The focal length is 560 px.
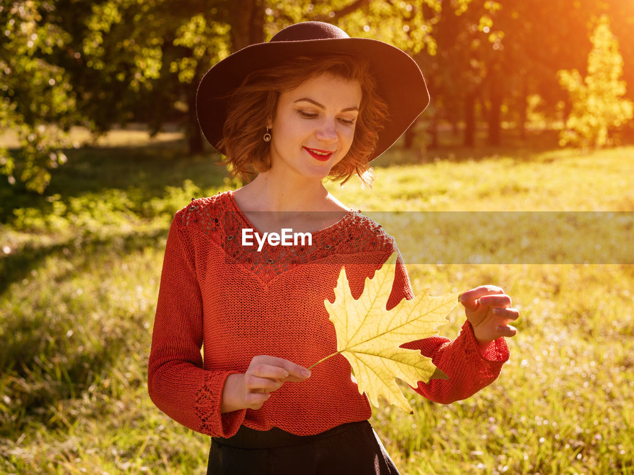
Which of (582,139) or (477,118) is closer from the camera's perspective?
(582,139)

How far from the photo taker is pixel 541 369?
156 inches

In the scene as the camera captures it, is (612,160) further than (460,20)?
Yes

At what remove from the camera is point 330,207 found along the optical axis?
1.81 metres

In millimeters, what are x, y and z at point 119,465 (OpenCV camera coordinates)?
(-1065, 1236, 3035)

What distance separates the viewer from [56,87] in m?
8.04

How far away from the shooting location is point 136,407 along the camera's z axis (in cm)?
361

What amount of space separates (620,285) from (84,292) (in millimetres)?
5572

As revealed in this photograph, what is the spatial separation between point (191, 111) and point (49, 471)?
1963cm

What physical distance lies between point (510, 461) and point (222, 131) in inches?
88.8

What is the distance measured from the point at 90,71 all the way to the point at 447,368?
17978 millimetres

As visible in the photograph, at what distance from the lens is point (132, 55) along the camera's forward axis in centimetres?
854

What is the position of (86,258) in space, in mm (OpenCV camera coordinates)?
(-2772, 258, 6768)

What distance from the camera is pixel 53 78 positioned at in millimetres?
8029

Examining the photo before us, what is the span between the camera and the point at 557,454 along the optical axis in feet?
9.65

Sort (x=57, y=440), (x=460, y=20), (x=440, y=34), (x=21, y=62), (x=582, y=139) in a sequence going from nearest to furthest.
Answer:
(x=57, y=440)
(x=21, y=62)
(x=460, y=20)
(x=440, y=34)
(x=582, y=139)

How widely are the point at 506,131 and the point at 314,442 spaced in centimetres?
4944

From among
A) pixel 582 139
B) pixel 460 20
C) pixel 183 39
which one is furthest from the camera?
pixel 582 139

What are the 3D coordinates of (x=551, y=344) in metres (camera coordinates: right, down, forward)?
(1.87, 0.85, 4.38)

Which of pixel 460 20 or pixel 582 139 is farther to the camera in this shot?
pixel 582 139

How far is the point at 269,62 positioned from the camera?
1709mm

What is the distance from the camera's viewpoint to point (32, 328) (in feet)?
15.3

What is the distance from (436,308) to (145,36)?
7.67m
